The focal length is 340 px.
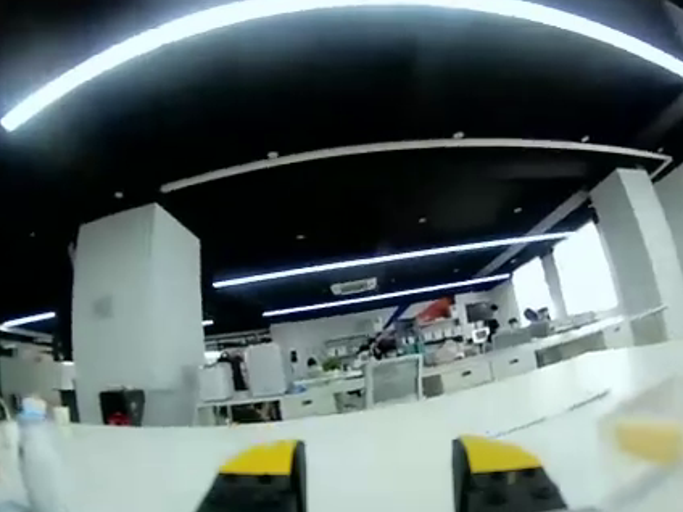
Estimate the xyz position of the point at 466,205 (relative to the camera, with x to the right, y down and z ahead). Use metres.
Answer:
(1.555, -0.660, 4.039)

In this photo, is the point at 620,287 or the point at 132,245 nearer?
the point at 132,245

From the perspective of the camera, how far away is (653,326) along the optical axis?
259.2cm

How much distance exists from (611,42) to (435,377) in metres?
2.79

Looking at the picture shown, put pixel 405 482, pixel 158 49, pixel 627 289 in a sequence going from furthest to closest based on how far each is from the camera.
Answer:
pixel 627 289 > pixel 158 49 > pixel 405 482

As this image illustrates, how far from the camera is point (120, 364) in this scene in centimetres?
235.5

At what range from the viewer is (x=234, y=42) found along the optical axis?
5.692ft

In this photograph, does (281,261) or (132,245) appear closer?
(132,245)

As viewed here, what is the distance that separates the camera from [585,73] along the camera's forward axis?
2.00 metres

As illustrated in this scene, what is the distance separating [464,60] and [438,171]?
4.577 feet

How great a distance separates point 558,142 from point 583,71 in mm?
897

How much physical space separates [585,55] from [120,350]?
457.4 cm

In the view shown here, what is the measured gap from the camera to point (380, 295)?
5193mm

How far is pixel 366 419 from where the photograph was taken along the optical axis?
0.85m

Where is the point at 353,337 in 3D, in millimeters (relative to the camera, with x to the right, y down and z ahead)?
(179, 1258, 5161)

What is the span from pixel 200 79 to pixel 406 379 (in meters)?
2.50

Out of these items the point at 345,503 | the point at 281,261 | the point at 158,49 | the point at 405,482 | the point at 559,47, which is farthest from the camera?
the point at 281,261

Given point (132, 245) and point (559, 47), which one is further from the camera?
point (132, 245)

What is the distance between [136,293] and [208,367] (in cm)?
94.6

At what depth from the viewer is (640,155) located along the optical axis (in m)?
2.87

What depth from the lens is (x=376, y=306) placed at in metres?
5.31

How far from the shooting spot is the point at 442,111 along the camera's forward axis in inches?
101.26

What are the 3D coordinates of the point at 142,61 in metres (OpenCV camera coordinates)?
(-1.306, -1.269, 1.642)
